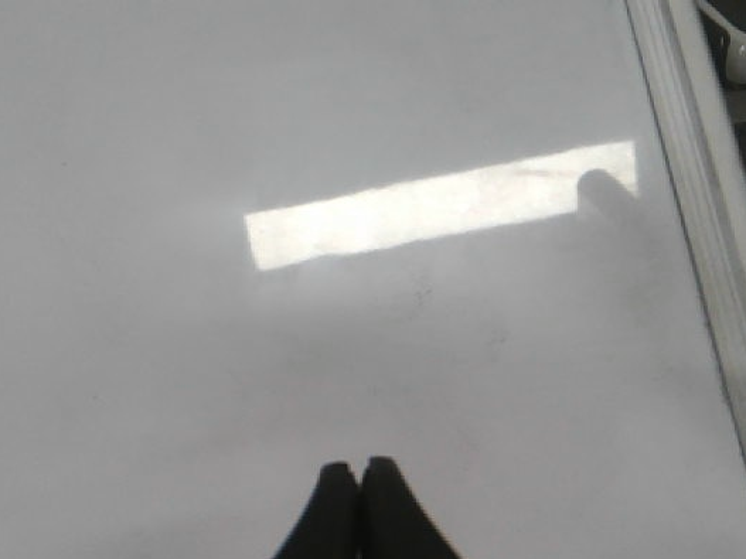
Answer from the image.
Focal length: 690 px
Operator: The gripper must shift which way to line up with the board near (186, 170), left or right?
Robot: Left, that's it.
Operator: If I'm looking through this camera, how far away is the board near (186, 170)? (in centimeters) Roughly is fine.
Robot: 23cm from the camera.
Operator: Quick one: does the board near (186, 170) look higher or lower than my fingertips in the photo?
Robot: The board near (186, 170) is higher in the photo.
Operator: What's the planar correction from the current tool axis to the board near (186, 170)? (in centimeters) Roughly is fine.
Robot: The gripper should go 6cm left and 4cm up.
